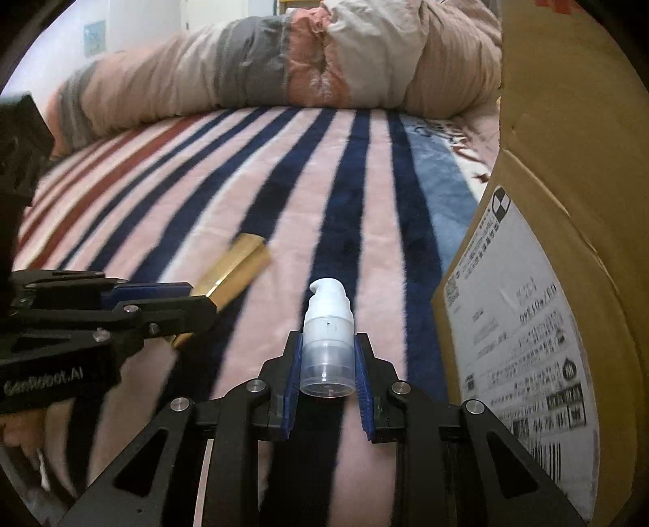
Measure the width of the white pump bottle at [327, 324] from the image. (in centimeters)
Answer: approx. 2.4 cm
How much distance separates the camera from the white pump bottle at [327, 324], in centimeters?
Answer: approx. 11.1 cm
